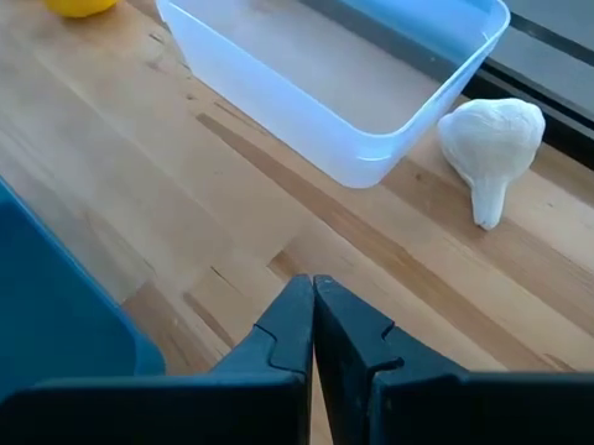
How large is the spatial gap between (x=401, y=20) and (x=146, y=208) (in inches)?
8.38

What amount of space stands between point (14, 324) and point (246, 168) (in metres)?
0.161

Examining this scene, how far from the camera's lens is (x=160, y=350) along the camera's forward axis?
8.27 inches

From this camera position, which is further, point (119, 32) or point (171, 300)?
point (119, 32)

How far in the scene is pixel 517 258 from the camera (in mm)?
233

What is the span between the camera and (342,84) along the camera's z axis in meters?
0.287

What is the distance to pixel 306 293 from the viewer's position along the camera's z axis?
91 mm

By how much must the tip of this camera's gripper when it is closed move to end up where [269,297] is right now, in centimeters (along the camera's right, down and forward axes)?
(-2.2, 2.3, 11.4)

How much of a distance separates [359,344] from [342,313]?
0.043ft

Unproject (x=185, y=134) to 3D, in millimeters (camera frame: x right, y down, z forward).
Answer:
(-77, -60, 272)

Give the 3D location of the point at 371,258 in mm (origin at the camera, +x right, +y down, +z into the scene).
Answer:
(43, 21, 233)

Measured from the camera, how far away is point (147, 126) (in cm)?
27.5

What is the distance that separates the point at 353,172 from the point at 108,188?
6.10 inches

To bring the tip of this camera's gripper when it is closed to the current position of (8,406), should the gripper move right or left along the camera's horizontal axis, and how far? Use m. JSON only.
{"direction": "left", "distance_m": 0.030}

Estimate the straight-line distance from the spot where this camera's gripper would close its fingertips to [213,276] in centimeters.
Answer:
13.1

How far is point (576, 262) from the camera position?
23.2 centimetres

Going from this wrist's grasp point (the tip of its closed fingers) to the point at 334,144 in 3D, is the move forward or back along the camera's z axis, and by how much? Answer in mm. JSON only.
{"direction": "forward", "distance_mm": 106}

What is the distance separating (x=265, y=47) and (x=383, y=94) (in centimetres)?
9.7

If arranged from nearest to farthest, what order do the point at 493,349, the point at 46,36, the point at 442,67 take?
the point at 493,349 < the point at 442,67 < the point at 46,36

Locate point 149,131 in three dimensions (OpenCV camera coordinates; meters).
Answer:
(-0.102, -0.063, 0.273)

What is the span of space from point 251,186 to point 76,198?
0.113m

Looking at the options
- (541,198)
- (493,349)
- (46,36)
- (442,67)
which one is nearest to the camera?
(493,349)

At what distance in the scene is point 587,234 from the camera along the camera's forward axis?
0.786ft

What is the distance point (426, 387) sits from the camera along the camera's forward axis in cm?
4.5

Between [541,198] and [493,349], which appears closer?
[493,349]

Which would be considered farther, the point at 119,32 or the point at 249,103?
the point at 119,32

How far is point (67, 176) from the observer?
0.257 m
